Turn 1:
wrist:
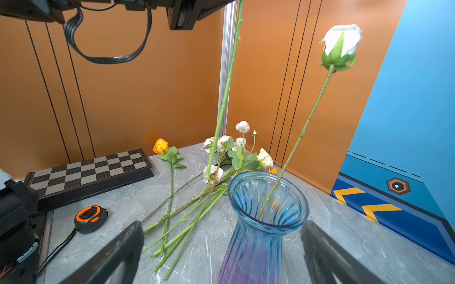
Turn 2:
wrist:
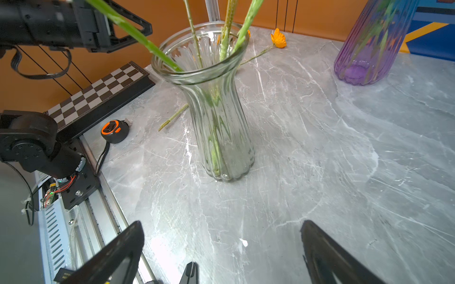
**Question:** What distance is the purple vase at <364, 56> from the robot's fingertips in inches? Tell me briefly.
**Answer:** Around 17.5 inches to the purple vase at <364, 56>.

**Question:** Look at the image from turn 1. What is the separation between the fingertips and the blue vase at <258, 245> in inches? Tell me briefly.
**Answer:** About 5.2 inches straight-line.

